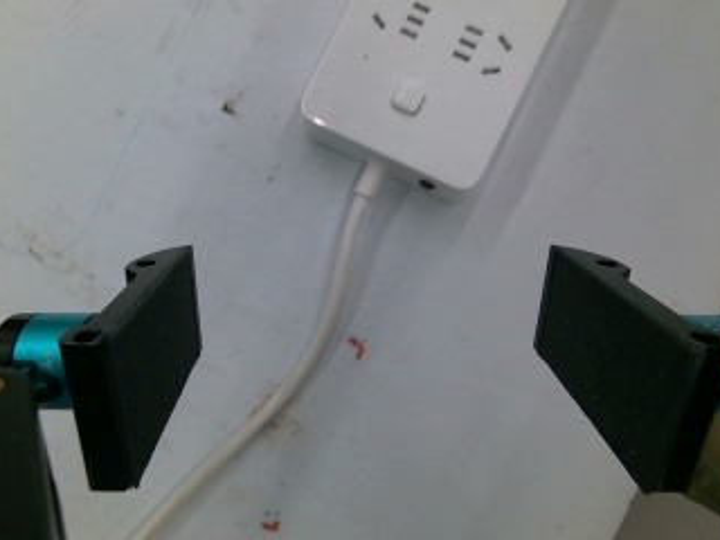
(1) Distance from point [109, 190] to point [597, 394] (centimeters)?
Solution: About 24.0 centimeters.
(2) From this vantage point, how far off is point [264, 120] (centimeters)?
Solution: About 24.6 centimeters.
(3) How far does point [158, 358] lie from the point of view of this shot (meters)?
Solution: About 0.085 meters.
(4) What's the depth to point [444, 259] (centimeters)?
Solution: About 24.2 centimeters.
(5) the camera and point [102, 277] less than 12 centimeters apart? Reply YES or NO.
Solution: NO.
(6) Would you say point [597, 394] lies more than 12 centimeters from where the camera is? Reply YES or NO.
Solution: NO.
